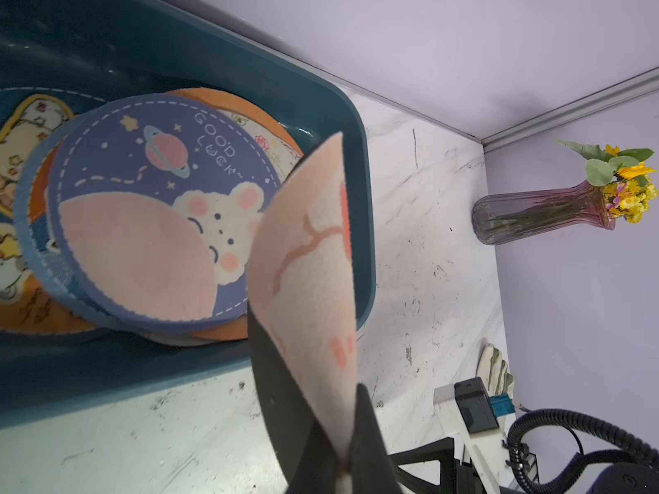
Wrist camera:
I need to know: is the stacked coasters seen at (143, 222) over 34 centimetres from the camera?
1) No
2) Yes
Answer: 1)
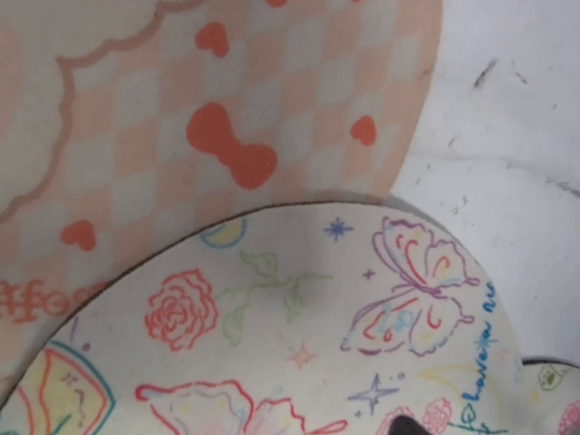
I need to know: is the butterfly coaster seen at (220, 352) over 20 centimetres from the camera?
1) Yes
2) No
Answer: 2)
